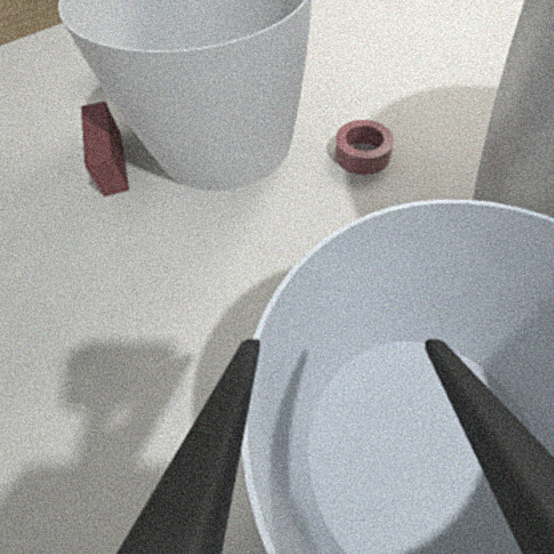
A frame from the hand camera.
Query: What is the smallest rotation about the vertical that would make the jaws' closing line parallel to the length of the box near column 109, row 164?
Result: About 70°.
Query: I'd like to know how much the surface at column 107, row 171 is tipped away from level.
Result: About 90°.
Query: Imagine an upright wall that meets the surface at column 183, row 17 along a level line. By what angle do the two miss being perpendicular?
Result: About 82°.
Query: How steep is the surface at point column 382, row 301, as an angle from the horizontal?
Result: About 78°.
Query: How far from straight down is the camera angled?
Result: About 31°.
